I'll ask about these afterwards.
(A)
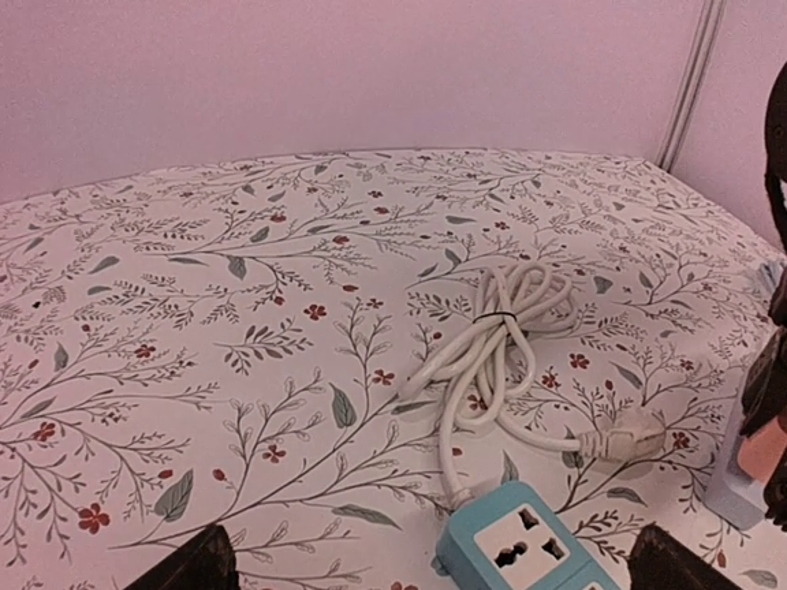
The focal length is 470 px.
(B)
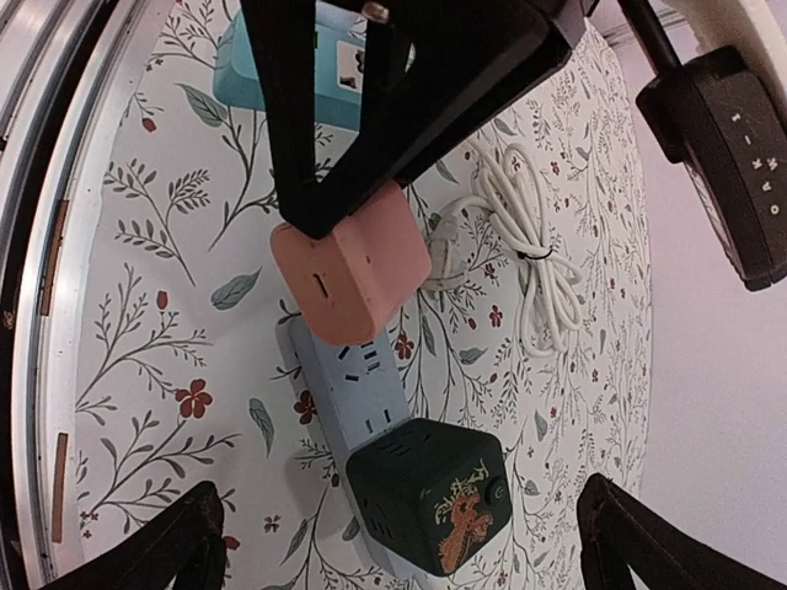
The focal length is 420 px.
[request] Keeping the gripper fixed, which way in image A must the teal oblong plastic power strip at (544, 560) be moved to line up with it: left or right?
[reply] left
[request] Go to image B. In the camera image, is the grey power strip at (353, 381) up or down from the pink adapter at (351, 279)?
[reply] down
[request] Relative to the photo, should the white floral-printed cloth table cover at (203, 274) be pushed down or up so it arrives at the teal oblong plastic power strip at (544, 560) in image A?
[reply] down
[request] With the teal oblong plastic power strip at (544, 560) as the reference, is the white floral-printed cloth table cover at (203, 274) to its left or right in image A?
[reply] left
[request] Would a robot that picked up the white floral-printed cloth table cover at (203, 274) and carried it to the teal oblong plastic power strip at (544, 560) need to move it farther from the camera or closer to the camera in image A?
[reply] closer
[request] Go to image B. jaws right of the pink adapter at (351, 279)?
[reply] yes
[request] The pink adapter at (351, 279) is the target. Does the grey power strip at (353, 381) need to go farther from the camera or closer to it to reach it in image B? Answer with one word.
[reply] closer
